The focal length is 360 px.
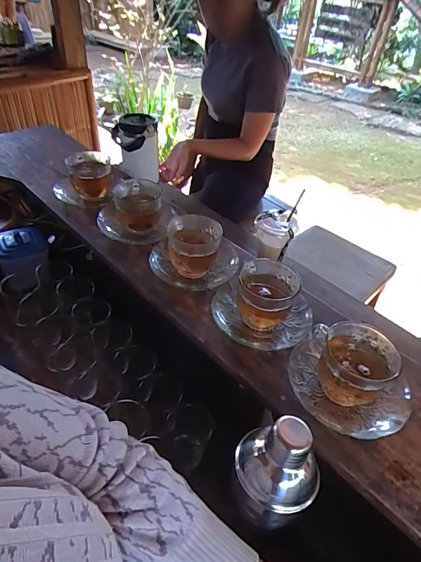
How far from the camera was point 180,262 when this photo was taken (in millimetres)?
529

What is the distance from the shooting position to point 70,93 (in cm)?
139.4

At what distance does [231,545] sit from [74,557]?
15.1cm

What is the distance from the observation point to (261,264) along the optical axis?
19.34 inches

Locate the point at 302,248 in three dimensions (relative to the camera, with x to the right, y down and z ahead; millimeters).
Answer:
(285, -99, 1114)

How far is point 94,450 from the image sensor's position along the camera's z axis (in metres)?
0.309

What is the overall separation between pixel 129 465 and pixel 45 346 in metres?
0.350

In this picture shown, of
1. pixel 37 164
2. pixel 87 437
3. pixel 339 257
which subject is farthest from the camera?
pixel 339 257

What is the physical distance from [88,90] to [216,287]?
4.164 feet

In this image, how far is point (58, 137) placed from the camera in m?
0.841

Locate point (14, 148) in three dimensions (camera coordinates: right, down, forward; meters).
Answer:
(-0.435, -0.295, 0.803)

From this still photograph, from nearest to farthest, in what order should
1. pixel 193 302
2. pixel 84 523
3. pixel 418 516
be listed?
pixel 84 523 → pixel 418 516 → pixel 193 302

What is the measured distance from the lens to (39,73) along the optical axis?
128.0 cm

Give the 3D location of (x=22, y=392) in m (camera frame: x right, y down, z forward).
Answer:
(-0.140, 0.084, 0.270)

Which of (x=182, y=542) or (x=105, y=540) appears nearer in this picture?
(x=105, y=540)

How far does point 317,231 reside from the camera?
1.168 meters

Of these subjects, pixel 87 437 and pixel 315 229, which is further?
pixel 315 229

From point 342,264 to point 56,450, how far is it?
94.3 cm

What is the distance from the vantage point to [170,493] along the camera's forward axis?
0.333m

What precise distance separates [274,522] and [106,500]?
0.163 m

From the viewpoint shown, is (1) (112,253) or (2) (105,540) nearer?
(2) (105,540)

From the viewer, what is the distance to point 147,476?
33.4cm

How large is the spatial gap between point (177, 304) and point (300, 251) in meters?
0.695
